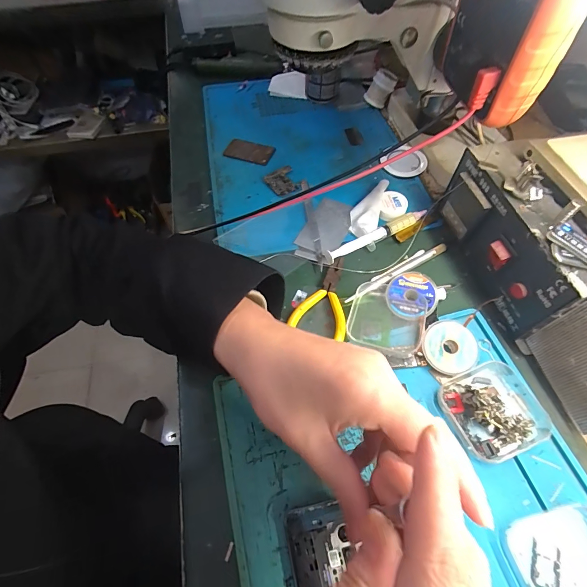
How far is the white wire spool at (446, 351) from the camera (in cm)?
27.8
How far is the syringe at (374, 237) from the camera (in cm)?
34.7
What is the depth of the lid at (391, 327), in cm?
29.8
